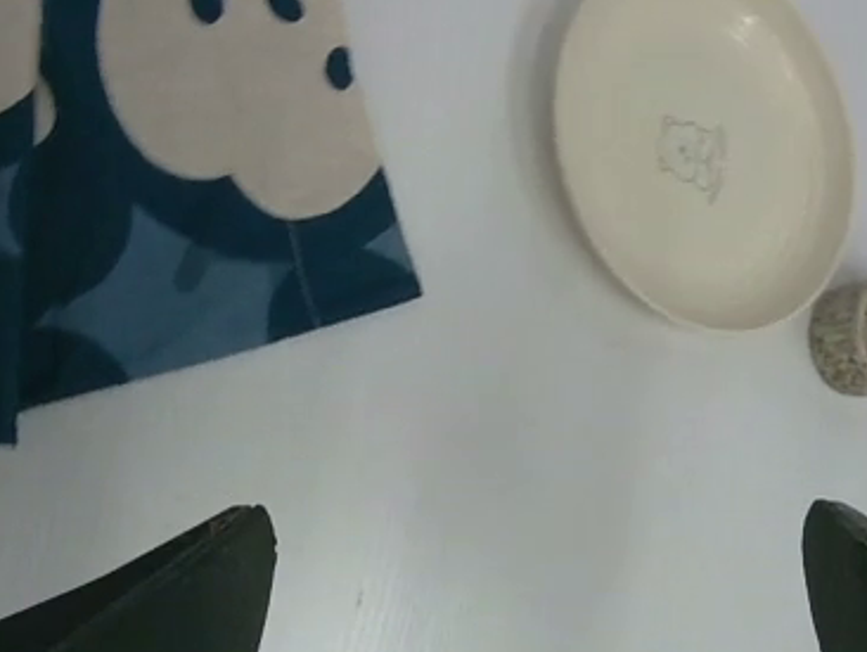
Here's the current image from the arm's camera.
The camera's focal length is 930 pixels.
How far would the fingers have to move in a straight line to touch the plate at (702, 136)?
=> 39.7 centimeters
